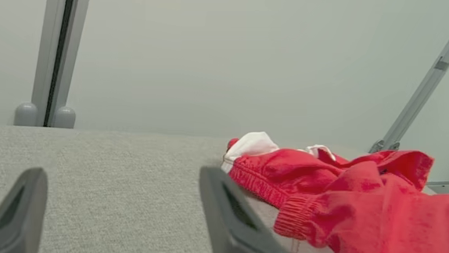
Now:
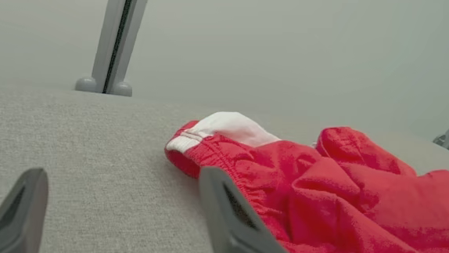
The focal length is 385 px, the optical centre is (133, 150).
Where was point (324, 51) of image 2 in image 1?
[263, 67]
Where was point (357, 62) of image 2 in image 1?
[296, 76]
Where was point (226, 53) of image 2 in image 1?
[168, 74]
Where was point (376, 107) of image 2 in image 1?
[317, 118]
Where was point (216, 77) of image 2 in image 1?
[160, 97]
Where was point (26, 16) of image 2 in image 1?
out of view
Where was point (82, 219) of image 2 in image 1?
out of view
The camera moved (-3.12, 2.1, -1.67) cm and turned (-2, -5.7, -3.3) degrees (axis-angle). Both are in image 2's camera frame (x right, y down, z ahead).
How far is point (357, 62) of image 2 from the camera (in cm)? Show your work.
In image 1: (296, 76)
Lens distortion: small
With the camera's turn undone = (296, 76) rotated by (2, 5.7, 3.3) degrees = (349, 69)
Shift in x = 349 - 357 = -8 px, too small to triangulate
Depth by eye ≈ 84.6 cm
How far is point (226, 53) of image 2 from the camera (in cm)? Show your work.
In image 1: (168, 74)
Lens distortion: small
With the camera's turn undone = (168, 74) rotated by (2, 5.7, 3.3) degrees = (212, 62)
Shift in x = 212 - 226 = -14 px
Pixels from centre = 212 - 133 = 79 px
Depth = (focal length × move right - pixels from centre × move ahead) / shift = (385 × (-3.12) - 79 × (-1.67)) / (-14) = (-1201.2 - (-131.93)) / (-14) = -1069.27 / (-14) = 76.4 cm
